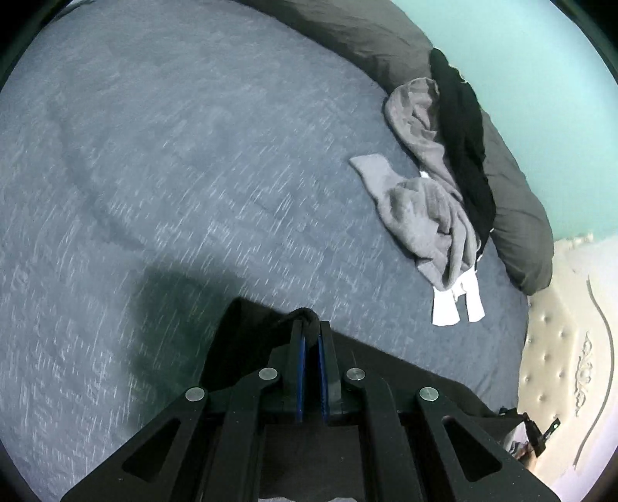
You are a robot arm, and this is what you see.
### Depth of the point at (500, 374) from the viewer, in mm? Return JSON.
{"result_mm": 585}

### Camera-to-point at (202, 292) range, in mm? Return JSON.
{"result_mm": 172}

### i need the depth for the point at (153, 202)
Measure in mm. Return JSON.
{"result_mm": 163}

